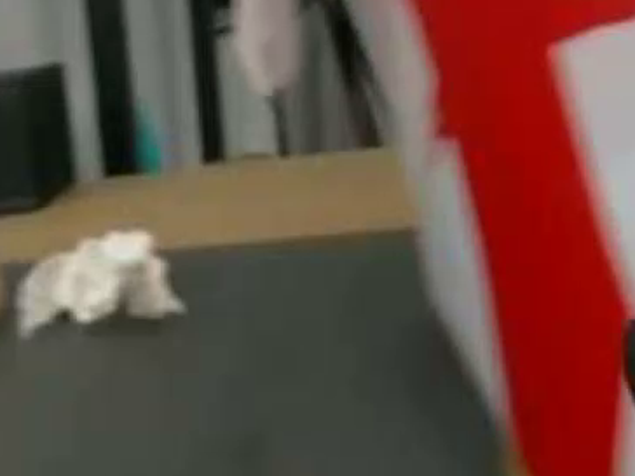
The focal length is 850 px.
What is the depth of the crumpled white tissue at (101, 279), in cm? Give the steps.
Real size ≈ 9.0 cm
Opposite edges: (18, 290), (167, 271)
Apparent size = sqrt((167 - 18)^2 + (290 - 271)^2) = 150 px
Distance from the camera = focal length * real size / apparent size = 850 * 9.0 / 150 = 51.0 cm
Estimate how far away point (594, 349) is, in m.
0.202
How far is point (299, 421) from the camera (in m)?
0.372
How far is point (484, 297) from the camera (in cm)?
24.4
